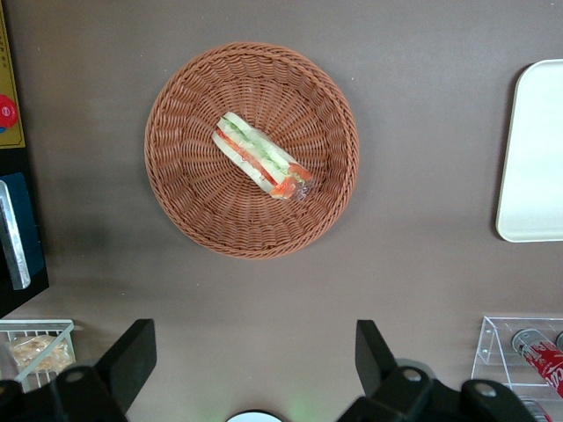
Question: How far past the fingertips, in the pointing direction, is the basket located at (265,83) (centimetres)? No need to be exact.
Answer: 35

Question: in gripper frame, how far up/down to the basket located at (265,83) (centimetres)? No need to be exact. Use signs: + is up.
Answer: 18

